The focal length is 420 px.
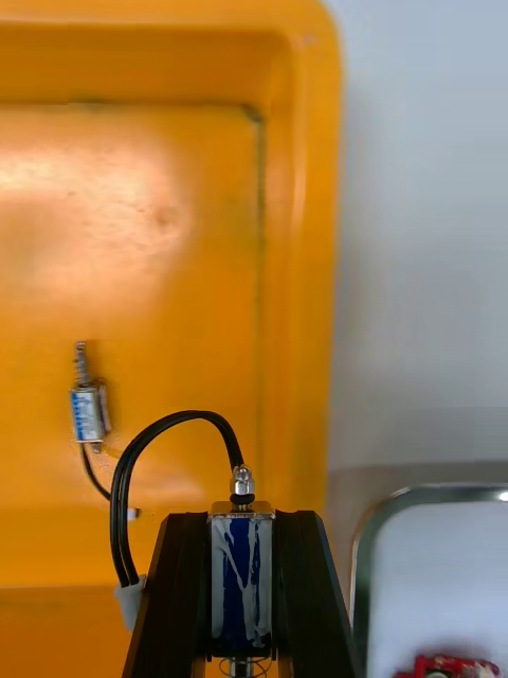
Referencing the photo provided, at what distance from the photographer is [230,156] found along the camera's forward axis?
208mm

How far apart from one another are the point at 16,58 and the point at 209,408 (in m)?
0.179

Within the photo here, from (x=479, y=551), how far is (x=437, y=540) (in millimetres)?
30

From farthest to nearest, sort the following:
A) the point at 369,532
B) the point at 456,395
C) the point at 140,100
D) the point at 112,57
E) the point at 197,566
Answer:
the point at 456,395, the point at 369,532, the point at 140,100, the point at 112,57, the point at 197,566

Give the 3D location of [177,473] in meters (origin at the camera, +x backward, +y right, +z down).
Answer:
(-0.240, -0.038, 0.083)

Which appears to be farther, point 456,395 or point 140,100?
point 456,395

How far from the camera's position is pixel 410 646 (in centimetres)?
27.2

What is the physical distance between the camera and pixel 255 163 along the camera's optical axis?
209 mm

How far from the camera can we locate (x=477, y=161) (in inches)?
8.54

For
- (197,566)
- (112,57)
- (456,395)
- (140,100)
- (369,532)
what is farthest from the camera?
(456,395)

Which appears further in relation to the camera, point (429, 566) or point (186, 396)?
point (429, 566)

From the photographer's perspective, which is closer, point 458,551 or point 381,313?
point 381,313

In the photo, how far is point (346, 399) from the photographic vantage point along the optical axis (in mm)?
240

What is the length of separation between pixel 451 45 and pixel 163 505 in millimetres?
291

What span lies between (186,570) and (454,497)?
191mm

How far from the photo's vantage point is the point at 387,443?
0.808 feet

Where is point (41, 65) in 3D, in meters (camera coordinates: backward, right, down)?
(-0.161, -0.079, -0.103)

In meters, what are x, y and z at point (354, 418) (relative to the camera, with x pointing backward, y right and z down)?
(-0.242, 0.064, 0.053)

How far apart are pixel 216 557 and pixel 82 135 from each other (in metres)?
0.196

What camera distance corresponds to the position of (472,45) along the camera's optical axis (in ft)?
0.675

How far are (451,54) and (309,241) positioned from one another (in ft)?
0.471

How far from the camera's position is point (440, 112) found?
0.693 ft

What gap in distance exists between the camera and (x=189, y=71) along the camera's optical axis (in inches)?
6.68
